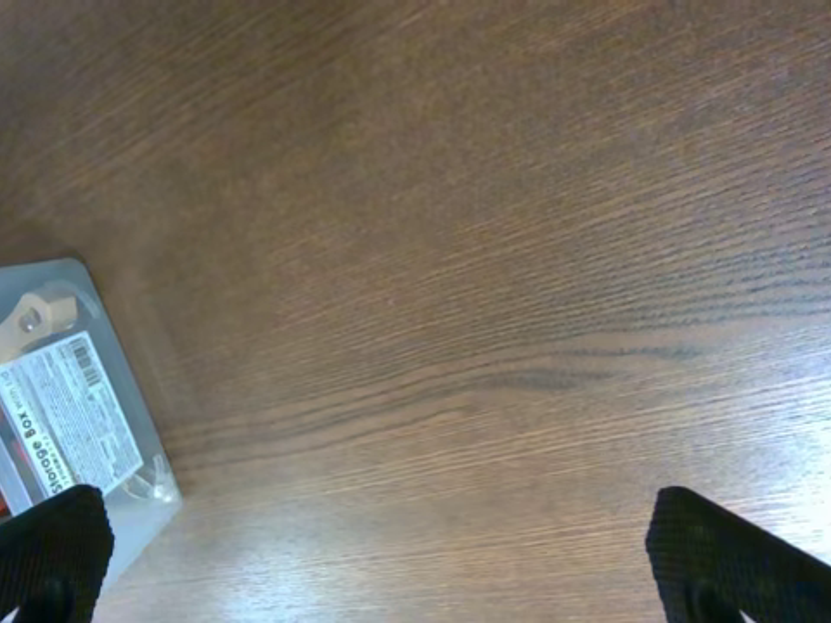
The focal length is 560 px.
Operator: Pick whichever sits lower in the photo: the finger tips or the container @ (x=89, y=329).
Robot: In the photo, the finger tips appear lower than the container @ (x=89, y=329).
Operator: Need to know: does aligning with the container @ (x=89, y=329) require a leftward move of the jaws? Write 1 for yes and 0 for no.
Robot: 1
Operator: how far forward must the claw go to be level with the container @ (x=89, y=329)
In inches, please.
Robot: The container @ (x=89, y=329): 7.9 inches.
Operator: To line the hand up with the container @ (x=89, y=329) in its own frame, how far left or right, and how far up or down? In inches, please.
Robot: Move the gripper 6.2 inches to the left and 2.6 inches down.
